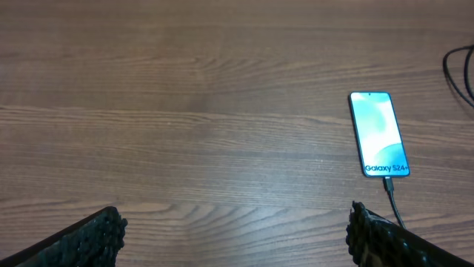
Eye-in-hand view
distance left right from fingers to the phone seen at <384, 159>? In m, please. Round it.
The left/right displacement of the phone seen at <384, 159> relative to the tool tip is 0.24 m to the right.

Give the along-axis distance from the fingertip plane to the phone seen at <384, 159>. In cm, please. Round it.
Looking down the gripper's axis, the fingertips are behind the phone seen at <384, 159> by 27 cm.

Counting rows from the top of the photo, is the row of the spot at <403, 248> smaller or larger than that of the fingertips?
The row number is larger for the spot at <403, 248>.

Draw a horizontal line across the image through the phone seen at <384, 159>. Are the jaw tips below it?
Yes.

